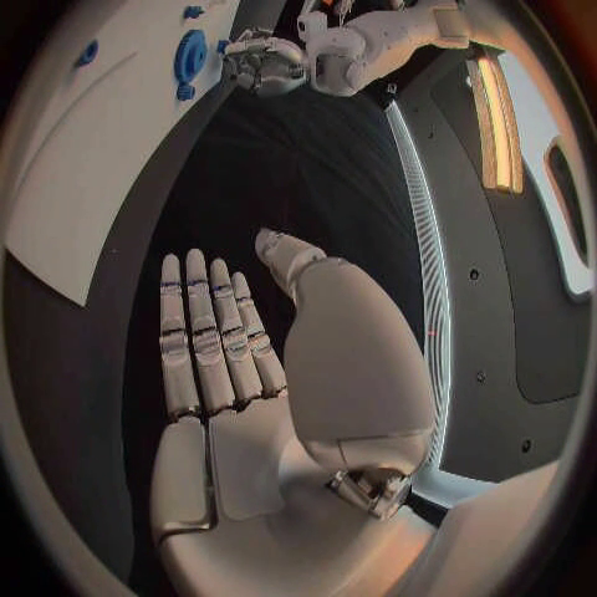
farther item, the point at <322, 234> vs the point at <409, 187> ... The point at <409, 187>.
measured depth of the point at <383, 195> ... 110.7 cm.
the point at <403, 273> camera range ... 102.7 cm.
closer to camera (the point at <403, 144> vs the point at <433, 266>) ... The point at <433, 266>.
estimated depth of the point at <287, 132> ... 84.4 cm.
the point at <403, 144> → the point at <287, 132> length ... 162.2 cm.
